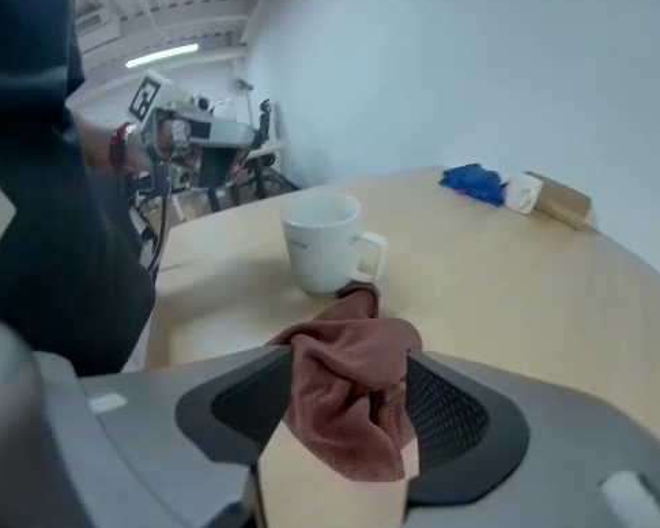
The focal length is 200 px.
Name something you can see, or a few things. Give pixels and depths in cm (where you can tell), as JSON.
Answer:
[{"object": "brown box", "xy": [561, 202]}, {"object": "blue cloth", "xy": [471, 183], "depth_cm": 47.6}, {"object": "small mug", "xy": [323, 248], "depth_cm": 21.1}]

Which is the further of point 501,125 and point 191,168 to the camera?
point 501,125

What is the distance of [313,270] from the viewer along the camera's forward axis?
9.06 inches

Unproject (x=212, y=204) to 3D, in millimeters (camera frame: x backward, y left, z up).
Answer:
(-1525, 957, 466)

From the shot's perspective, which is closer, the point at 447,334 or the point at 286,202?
the point at 447,334

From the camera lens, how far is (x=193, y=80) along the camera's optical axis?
9.453 feet

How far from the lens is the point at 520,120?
42.3cm

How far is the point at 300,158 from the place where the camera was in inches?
87.43

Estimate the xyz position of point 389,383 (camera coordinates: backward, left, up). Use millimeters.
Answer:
(-147, -45, -94)

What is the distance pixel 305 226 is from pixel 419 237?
0.224m

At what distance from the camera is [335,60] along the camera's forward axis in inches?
42.83

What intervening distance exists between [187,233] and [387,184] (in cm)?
53.1

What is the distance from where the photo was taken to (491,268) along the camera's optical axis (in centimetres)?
25.7

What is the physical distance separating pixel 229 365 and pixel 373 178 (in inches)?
25.12

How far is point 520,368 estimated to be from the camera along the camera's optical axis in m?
0.144

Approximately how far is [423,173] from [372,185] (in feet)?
0.890

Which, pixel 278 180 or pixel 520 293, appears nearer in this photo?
pixel 520 293

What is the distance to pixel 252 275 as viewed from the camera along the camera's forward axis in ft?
0.926
